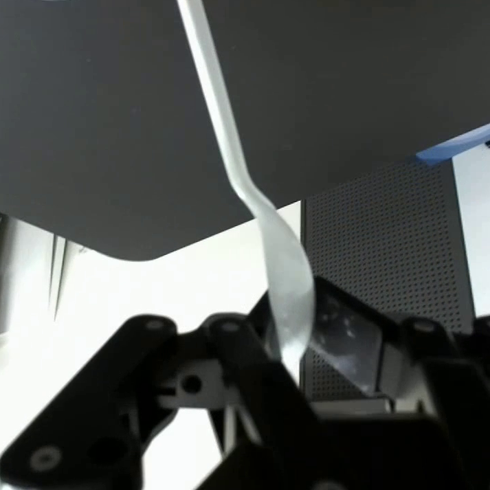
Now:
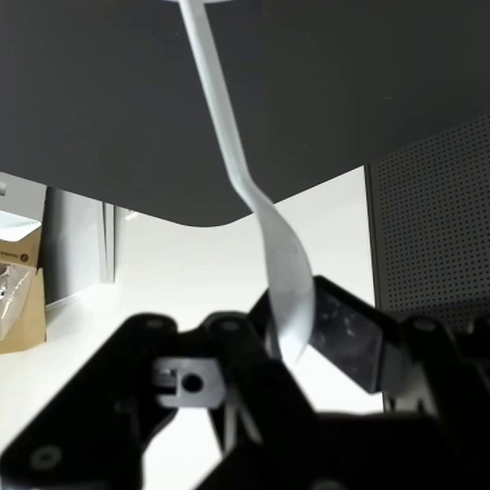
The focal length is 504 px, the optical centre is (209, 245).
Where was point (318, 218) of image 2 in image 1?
[255, 269]
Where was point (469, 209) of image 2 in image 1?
[389, 268]
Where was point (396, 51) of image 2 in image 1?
[287, 97]
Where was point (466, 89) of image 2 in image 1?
[355, 141]
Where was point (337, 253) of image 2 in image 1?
hidden
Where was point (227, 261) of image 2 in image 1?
[167, 305]
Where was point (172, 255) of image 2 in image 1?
[115, 297]
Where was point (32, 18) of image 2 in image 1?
out of view
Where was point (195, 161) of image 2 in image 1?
[115, 187]
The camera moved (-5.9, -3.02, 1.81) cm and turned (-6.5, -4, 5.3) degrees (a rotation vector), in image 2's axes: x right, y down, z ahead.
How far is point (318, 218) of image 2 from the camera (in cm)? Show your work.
Same point in image 1: (255, 269)
Lens distortion: small
With the camera's turn undone = (255, 269) rotated by (6.5, 4, -5.3) degrees = (290, 206)
Parallax in x = 290 − 318 = -28 px
Pixels from centre = 290 − 209 = 81 px
Depth = (focal length × move right − pixels from centre × move ahead) / parallax = (504 × (-5.9) − 81 × 1.81) / (-28) = (-2973.6 − 146.61) / (-28) = -3120.21 / (-28) = 111.4 cm
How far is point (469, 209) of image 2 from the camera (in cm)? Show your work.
Same point in image 1: (389, 268)
Lens distortion: small
With the camera's turn undone = (389, 268) rotated by (6.5, 4, -5.3) degrees = (429, 192)
Parallax in x = 429 − 469 = -40 px
Pixels from centre = 429 − 209 = 220 px
Depth = (focal length × move right − pixels from centre × move ahead) / parallax = (504 × (-5.9) − 220 × 1.81) / (-40) = (-2973.6 − 398.2) / (-40) = -3371.8 / (-40) = 84.3 cm
